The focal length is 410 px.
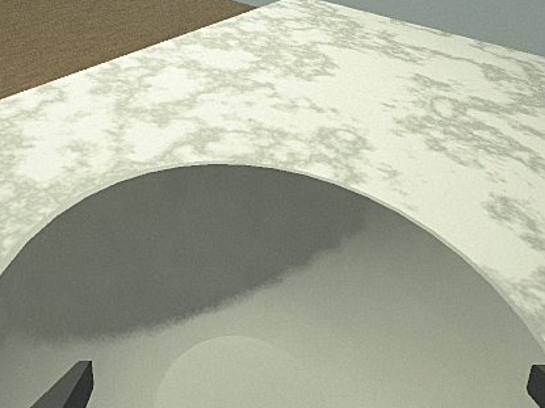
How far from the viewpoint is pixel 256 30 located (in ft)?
2.099

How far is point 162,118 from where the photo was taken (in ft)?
1.168

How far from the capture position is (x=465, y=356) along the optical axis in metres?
0.168

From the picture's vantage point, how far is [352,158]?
0.370 meters

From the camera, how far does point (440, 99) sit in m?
0.541

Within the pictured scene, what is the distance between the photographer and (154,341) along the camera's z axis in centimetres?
17.9

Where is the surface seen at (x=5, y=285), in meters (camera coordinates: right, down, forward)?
(-0.083, 0.025, 0.120)

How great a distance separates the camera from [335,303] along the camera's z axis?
0.668 ft

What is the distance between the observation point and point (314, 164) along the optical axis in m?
0.347

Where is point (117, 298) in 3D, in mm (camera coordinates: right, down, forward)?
(-67, 41, 171)
